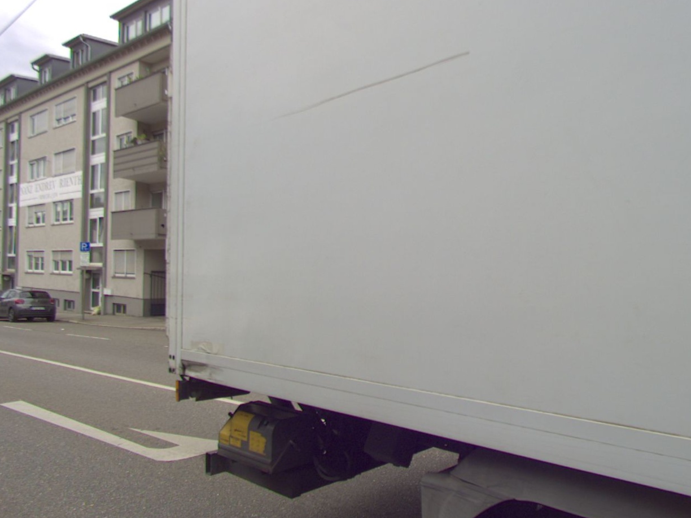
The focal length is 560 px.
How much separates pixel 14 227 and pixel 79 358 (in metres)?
32.2

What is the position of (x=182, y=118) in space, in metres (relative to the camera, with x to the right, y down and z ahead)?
(-0.86, -0.69, 2.96)

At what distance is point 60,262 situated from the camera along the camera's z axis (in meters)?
33.7

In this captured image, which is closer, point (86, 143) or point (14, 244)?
point (86, 143)

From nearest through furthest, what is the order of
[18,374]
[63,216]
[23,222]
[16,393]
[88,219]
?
[16,393]
[18,374]
[88,219]
[63,216]
[23,222]

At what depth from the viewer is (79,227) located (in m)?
31.6

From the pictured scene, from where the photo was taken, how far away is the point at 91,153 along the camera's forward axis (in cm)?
3141

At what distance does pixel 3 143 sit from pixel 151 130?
44.8 m

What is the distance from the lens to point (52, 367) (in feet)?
34.2

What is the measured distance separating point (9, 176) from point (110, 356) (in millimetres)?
33907

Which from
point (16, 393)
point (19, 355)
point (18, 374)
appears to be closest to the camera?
point (16, 393)

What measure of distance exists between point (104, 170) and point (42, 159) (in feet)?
21.7

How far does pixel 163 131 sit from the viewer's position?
3109 mm

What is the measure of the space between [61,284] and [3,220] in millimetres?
10854

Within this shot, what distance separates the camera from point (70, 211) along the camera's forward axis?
33.1m

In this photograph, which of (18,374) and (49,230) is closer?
(18,374)

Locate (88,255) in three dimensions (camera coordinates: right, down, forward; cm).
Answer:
(-1197, -10, 2688)

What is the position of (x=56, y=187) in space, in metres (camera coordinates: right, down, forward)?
(-16.96, -3.99, 34.17)

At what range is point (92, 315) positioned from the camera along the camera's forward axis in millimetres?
29790

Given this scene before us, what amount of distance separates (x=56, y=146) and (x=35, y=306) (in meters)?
12.0

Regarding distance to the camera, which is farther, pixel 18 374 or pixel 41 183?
pixel 41 183

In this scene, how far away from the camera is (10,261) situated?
40.1 metres

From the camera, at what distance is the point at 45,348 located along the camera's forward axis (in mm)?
14193
